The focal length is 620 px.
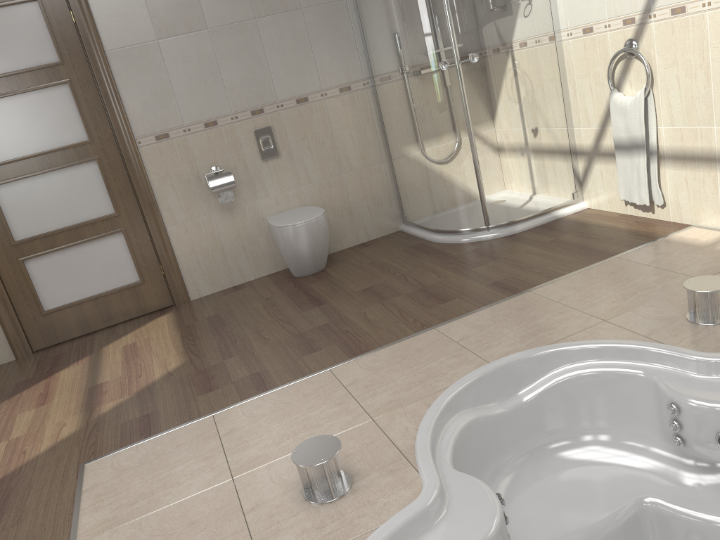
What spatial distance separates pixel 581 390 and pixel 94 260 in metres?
2.93

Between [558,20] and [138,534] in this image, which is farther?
[558,20]

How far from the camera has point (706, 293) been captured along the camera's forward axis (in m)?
2.19

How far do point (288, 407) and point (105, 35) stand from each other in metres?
2.51

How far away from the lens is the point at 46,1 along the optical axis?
3448 millimetres

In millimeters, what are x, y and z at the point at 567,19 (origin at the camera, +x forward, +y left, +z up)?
(3519, -1169, 1415)

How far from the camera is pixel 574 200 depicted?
3869 millimetres

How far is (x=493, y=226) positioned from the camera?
3766 mm

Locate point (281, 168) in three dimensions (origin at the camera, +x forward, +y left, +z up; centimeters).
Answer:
(407, 51, 66)

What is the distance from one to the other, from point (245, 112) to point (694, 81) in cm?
249

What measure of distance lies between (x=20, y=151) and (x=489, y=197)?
2.73 m

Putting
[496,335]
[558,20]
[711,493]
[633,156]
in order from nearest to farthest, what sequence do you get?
[711,493] → [496,335] → [633,156] → [558,20]

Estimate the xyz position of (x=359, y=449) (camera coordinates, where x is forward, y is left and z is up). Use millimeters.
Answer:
(1993, 1, -574)

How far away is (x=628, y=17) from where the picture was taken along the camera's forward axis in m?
3.11

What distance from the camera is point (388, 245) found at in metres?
4.16

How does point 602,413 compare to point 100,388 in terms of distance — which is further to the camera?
point 100,388

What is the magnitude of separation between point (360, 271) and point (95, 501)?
2.05 meters

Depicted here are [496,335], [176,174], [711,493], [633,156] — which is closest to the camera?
[711,493]

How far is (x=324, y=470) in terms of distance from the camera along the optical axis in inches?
69.5

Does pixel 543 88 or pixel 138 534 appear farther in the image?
pixel 543 88

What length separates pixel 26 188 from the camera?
3613 mm

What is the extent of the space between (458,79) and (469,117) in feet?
0.71

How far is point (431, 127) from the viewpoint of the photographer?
12.1 feet
